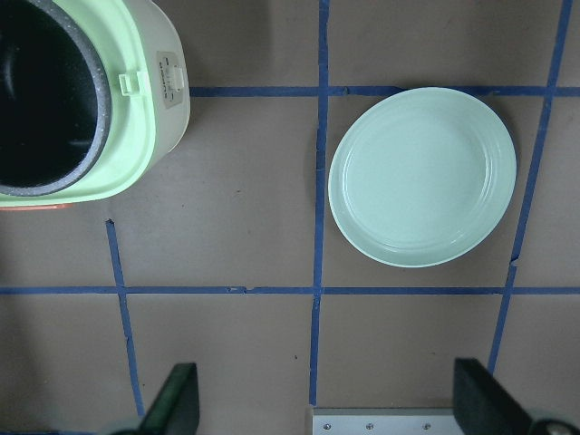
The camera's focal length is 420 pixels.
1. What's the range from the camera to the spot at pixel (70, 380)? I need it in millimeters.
575mm.
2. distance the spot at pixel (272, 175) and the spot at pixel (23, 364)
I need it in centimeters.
43.5cm.
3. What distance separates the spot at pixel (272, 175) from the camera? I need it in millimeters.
472mm.
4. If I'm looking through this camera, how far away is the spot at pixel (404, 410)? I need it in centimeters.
59.1cm.
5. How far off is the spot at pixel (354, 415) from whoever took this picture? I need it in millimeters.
589mm.
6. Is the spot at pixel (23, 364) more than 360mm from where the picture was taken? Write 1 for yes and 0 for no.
1
